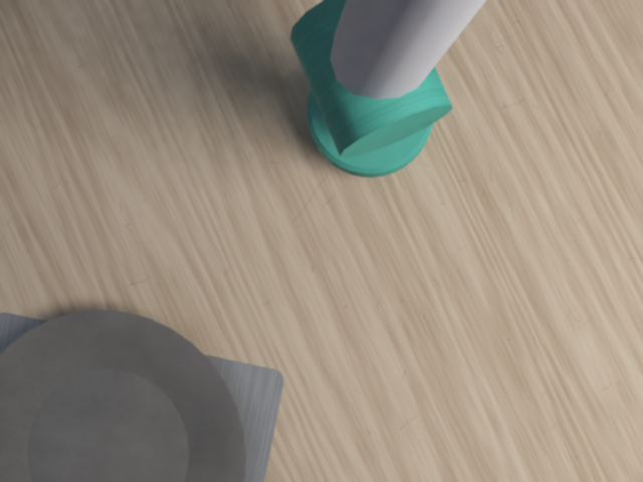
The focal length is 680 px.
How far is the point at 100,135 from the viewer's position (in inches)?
25.26

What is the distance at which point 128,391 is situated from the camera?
627 millimetres

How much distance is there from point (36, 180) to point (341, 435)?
14.59 inches

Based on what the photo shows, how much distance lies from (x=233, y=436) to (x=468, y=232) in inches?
10.93

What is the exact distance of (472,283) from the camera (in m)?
0.61

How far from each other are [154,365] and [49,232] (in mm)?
161

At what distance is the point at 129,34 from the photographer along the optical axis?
2.110 ft

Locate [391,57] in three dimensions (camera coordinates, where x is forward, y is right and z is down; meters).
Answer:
(0.372, 0.038, -0.100)

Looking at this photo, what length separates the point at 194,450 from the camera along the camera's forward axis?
24.36 inches

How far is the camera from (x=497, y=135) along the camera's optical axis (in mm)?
615

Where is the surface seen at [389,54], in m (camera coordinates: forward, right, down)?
(0.369, 0.037, -0.101)

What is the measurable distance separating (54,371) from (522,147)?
473 mm

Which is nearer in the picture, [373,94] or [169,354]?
[373,94]

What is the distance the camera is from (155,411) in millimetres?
624

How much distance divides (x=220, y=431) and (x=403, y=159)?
0.29 meters

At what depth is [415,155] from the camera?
1.932 feet

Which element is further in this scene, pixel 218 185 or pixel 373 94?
pixel 218 185

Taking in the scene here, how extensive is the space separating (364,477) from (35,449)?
304mm

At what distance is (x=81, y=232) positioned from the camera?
640 mm

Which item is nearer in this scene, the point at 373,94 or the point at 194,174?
the point at 373,94

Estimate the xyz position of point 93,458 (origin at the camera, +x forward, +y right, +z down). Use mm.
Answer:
(627, -209, 200)
